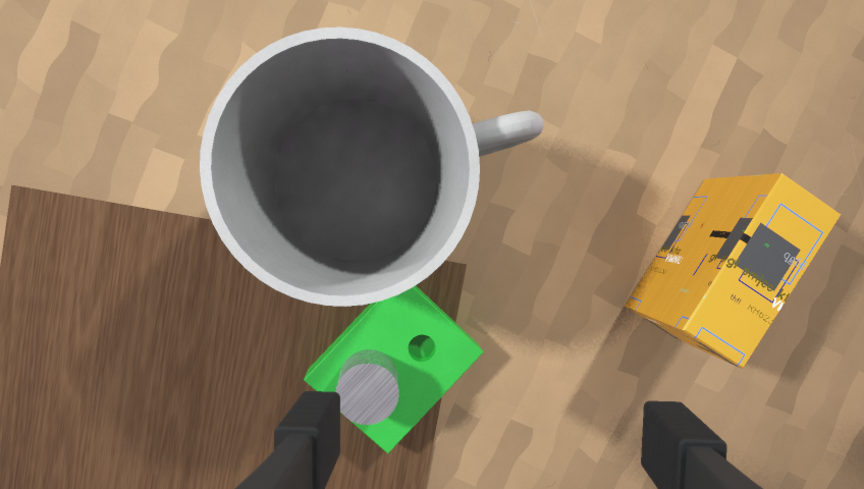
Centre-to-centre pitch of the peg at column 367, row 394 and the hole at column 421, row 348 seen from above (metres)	0.028
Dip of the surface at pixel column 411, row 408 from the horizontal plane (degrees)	0
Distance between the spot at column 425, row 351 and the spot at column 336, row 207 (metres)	0.081
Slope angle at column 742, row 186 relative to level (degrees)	90
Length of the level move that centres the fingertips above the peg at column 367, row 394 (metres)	0.041
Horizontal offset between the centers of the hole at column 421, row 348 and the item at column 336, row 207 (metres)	0.084
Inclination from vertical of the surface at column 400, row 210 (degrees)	90
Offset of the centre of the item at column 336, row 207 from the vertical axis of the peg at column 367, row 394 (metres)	0.092
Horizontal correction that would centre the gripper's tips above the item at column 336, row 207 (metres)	0.077
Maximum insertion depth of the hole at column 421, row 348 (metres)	0.007
